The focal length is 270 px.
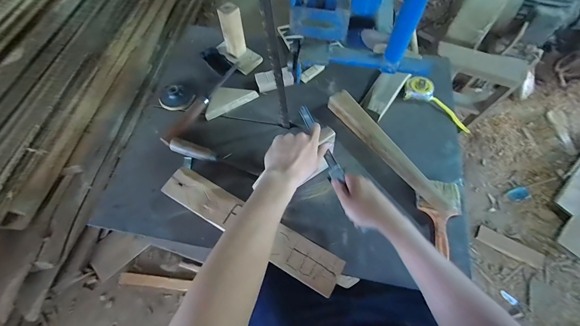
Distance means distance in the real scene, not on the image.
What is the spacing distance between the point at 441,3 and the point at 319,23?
7.321 feet

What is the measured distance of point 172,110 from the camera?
2.258ft

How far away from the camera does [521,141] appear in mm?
1506

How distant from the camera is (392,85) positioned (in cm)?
70.9

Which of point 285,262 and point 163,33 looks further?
point 163,33

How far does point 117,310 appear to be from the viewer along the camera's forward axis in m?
1.12

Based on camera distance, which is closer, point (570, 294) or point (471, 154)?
point (570, 294)

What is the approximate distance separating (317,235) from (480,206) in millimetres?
1187

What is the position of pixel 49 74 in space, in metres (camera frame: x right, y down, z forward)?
(-1.044, -0.384, 1.159)

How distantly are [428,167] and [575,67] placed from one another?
1.67 m

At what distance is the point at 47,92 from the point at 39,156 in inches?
11.10

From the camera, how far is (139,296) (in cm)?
113.9

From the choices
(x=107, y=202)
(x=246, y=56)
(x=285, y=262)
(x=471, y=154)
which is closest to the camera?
(x=285, y=262)

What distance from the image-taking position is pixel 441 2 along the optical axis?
6.791 ft

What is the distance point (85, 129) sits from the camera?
1.24 metres

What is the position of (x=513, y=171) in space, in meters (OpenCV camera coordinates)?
(1.220, 0.045, 1.454)

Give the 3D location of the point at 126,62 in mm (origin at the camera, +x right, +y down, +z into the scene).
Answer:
(-854, -525, 1399)

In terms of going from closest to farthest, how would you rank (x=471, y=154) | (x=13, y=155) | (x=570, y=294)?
(x=13, y=155) → (x=570, y=294) → (x=471, y=154)

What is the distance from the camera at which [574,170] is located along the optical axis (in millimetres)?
1381

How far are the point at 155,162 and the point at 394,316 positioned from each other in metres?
0.62

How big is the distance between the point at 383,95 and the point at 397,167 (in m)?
0.20

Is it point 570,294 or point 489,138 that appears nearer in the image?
point 570,294

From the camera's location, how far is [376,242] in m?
0.53
